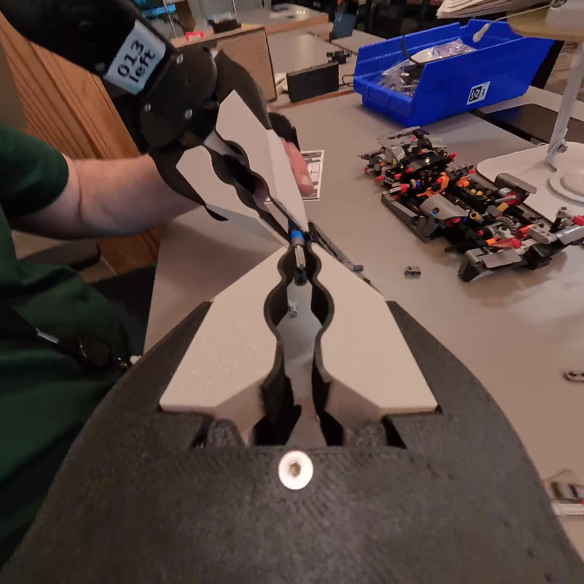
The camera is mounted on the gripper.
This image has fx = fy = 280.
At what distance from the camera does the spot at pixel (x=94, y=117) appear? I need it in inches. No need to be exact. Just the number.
22
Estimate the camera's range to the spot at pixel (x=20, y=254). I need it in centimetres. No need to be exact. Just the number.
56
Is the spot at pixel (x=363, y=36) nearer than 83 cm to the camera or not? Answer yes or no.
No.
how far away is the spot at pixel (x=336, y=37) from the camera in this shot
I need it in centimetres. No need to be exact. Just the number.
122
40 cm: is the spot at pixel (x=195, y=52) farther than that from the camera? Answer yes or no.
No.
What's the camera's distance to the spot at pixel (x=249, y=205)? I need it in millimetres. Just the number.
171
